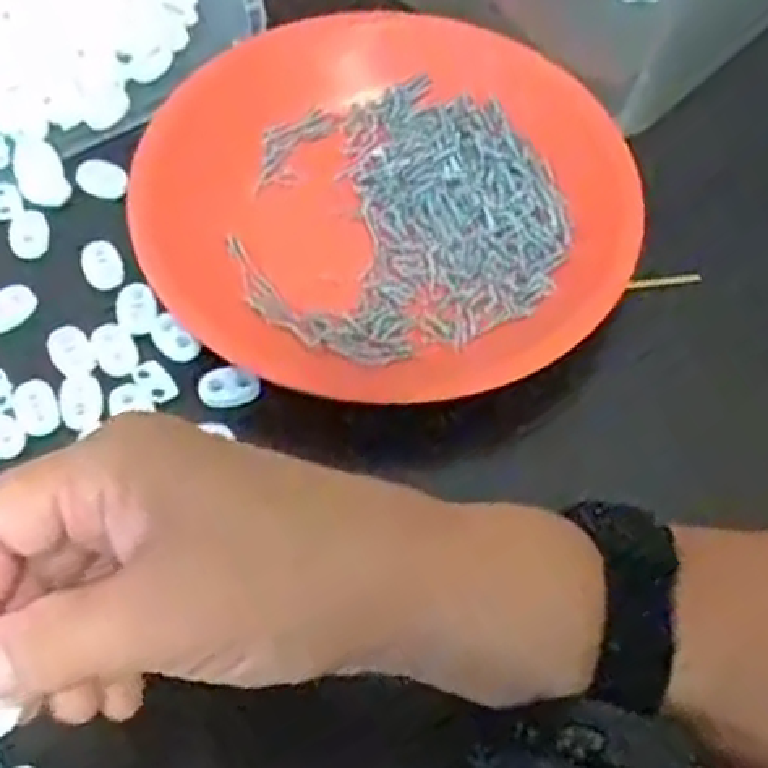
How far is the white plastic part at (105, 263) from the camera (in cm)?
41.7
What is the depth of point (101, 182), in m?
0.437
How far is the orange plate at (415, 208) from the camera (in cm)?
42.2
